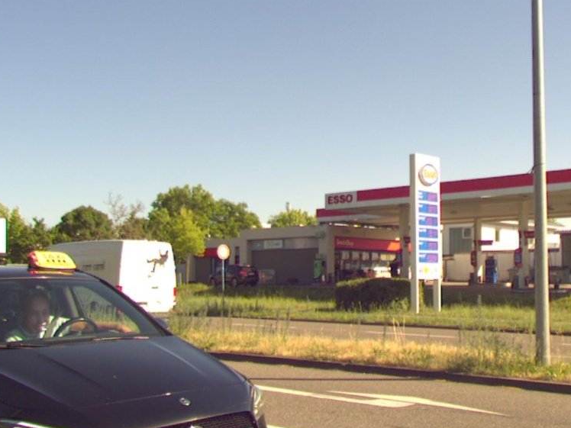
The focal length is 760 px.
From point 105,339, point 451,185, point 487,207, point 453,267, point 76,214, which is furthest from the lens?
point 76,214

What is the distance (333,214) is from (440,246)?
73.8 feet

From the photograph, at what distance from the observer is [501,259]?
62.9m

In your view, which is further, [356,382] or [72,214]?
[72,214]

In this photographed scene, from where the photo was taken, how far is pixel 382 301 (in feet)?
104

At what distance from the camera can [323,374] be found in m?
10.5

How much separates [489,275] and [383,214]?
992 centimetres

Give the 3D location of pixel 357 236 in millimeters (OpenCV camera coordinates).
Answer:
(5464, 1634, 56977)

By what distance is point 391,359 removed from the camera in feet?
34.8

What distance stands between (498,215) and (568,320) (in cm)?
2399

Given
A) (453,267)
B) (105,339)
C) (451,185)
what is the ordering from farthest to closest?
(453,267) → (451,185) → (105,339)

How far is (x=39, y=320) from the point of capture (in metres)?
6.01

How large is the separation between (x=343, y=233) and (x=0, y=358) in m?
49.8

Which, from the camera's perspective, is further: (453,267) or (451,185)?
(453,267)

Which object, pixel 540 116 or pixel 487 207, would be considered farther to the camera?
pixel 487 207

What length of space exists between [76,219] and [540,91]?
6842 cm

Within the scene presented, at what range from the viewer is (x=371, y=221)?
2145 inches

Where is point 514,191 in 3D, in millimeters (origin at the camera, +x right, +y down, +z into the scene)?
(11355, -1064, 37064)

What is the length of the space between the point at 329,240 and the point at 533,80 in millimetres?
44960

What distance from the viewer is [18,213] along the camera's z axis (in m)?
73.0

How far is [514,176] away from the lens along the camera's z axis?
122ft

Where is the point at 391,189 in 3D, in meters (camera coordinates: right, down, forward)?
(6.00, -1.32, 42.51)

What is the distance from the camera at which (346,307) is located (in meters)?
33.1
